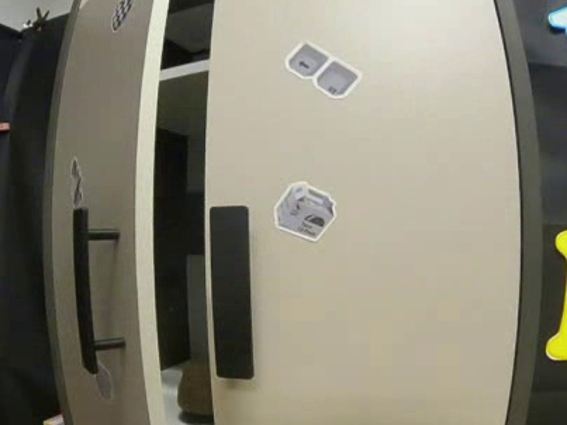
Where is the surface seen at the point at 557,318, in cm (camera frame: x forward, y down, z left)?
(78.4, 24.0, -57.1)

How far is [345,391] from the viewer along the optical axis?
0.323 meters

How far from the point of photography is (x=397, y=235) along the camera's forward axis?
322 mm

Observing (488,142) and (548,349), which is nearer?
(488,142)

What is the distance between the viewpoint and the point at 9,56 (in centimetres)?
115.4

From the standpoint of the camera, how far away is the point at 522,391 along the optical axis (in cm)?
28.7

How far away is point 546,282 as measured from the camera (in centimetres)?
80.4

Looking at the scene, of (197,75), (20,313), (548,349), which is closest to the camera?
(197,75)

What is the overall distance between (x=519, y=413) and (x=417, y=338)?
0.115 m

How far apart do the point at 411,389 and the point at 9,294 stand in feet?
3.755

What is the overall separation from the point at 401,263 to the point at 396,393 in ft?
0.379

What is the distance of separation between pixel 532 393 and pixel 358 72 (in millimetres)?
854

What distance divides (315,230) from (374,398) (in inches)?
6.20

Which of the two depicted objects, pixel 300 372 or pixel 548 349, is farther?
pixel 548 349

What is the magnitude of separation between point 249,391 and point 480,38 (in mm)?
383

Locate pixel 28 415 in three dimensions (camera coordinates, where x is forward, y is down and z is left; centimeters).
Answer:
(100.5, 63.0, 74.1)

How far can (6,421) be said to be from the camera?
3.224ft

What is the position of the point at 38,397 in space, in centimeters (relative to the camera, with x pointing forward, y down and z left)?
(102.5, 56.6, 70.0)

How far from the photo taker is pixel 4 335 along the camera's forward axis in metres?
1.035

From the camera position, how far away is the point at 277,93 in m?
0.355

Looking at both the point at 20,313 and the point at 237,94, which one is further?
the point at 20,313

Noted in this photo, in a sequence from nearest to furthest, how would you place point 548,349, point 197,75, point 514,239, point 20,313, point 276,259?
1. point 514,239
2. point 276,259
3. point 197,75
4. point 548,349
5. point 20,313

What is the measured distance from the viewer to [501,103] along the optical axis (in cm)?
31.1
